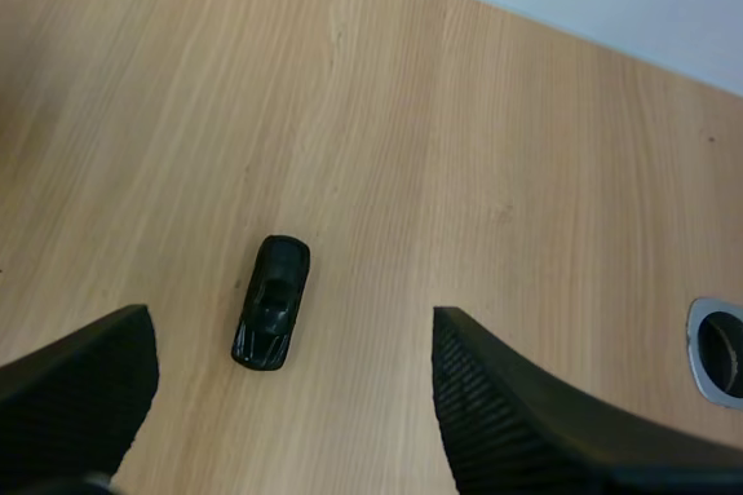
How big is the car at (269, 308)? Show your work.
True size ≈ 6.7 cm
Opposite edges: (254, 370), (288, 237)
Size in pixels = √((288 - 254)² + (370 - 237)²) = 137 px
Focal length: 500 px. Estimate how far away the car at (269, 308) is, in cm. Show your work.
Distance = focal length · true size / size in pixels = 500 · 6.7 / 137 = 24.5 cm
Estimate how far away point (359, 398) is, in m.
0.264
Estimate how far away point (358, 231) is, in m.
0.295
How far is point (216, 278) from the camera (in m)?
0.265
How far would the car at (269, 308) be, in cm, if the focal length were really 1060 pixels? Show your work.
Distance = focal length · true size / size in pixels = 1060 · 6.7 / 137 = 51.8 cm
